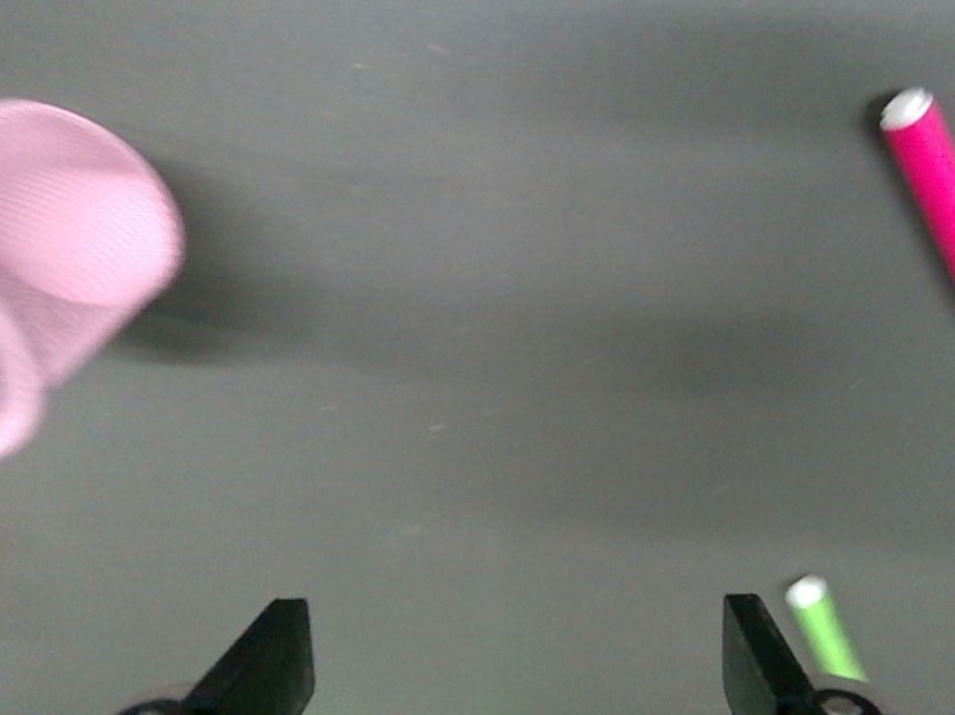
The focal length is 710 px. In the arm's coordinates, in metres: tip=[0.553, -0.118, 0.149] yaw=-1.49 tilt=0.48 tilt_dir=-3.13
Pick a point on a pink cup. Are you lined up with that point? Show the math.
Pink cup: at (76, 220)
Going straight down, the gripper lands at: (551, 323)
Error right in the picture ≈ -0.183 m
Error up in the picture ≈ 0.049 m
Picture right, in the arm's axes = (cos(yaw), sin(yaw)) = (cos(-1.49), sin(-1.49)) = (0.081, -0.997)
Picture up, in the arm's axes = (-sin(yaw), cos(yaw)) = (0.997, 0.081)
Move = error right * picture right + error up * picture up = -0.183 * (0.081, -0.997) + 0.049 * (0.997, 0.081) = (0.034, 0.186) m
New position = tip + move = (0.553, -0.118) + (0.034, 0.186) = (0.587, 0.068) m
Distance to move = sqrt(0.034^2 + 0.186^2) = 0.189 m
Lined up (within 0.02 m)? 0.189 >= 0.02, so no
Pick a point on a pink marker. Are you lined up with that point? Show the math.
Pink marker: at (915, 129)
Going straight down, the gripper lands at: (551, 323)
Error right in the picture ≈ 0.126 m
Error up in the picture ≈ 0.081 m
Picture right, in the arm's axes = (cos(yaw), sin(yaw)) = (cos(-1.49), sin(-1.49)) = (0.081, -0.997)
Picture up, in the arm's axes = (-sin(yaw), cos(yaw)) = (0.997, 0.081)
Move = error right * picture right + error up * picture up = 0.126 * (0.081, -0.997) + 0.081 * (0.997, 0.081) = (0.091, -0.119) m
New position = tip + move = (0.553, -0.118) + (0.091, -0.119) = (0.644, -0.237) m
Distance to move = sqrt(0.091^2 + (-0.119)^2) = 0.150 m
Lined up (within 0.02 m)? 0.150 >= 0.02, so no
